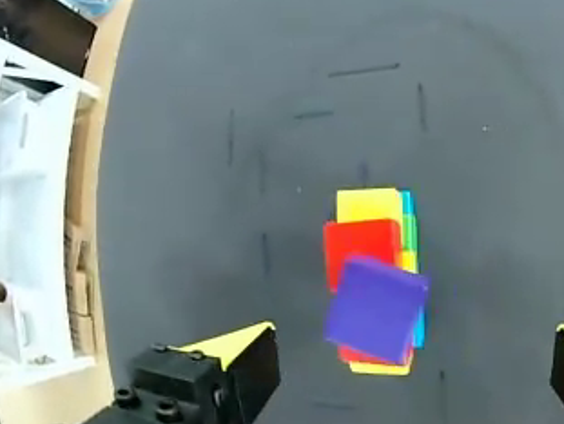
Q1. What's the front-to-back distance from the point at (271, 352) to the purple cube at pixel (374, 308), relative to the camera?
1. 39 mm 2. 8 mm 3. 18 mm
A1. 1

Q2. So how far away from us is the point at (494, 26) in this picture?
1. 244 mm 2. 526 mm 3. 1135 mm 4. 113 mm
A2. 1

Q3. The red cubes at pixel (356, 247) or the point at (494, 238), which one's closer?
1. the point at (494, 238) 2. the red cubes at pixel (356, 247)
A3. 2

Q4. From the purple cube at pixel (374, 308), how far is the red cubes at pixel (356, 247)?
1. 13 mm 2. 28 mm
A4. 2

